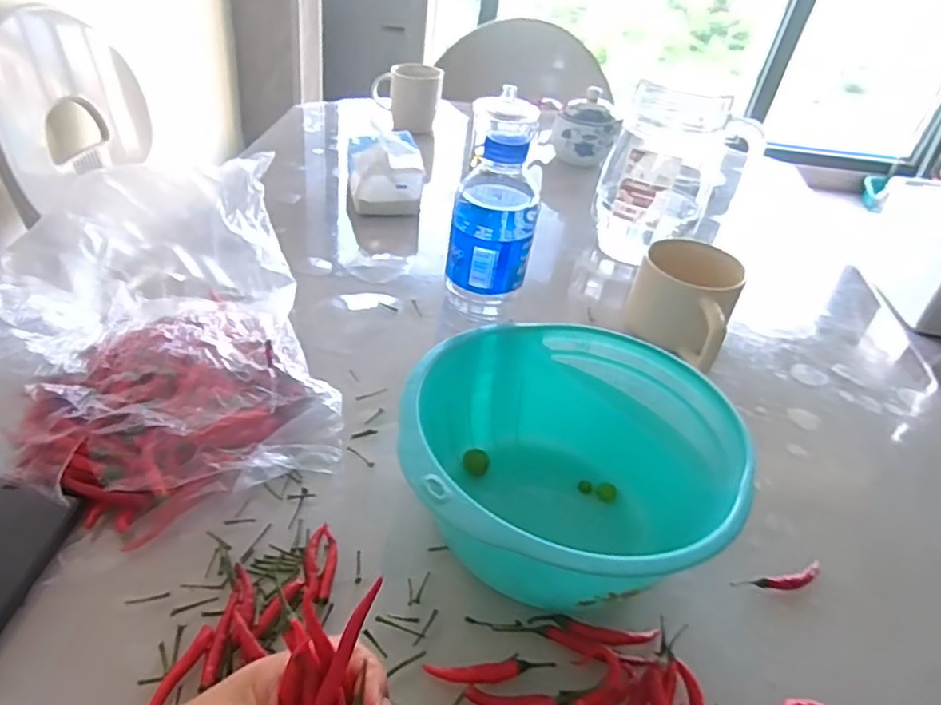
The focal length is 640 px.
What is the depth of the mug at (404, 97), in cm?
108.5
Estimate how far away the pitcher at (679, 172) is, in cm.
73.3
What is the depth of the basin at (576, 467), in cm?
44.4
